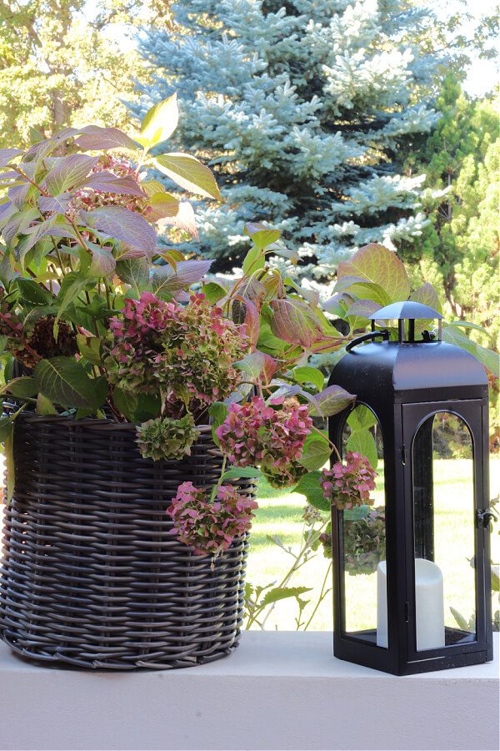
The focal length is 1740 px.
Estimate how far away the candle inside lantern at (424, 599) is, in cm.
191.5
